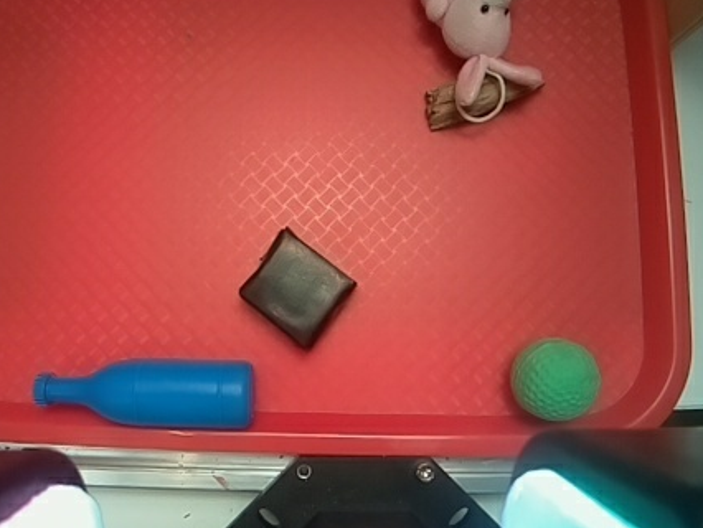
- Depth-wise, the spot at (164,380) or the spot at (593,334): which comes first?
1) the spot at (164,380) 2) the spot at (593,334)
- 1) the spot at (164,380)
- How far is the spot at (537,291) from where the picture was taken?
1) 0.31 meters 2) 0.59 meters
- 1) 0.31 meters
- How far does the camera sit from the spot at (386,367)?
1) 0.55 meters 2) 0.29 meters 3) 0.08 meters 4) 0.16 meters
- 2) 0.29 meters
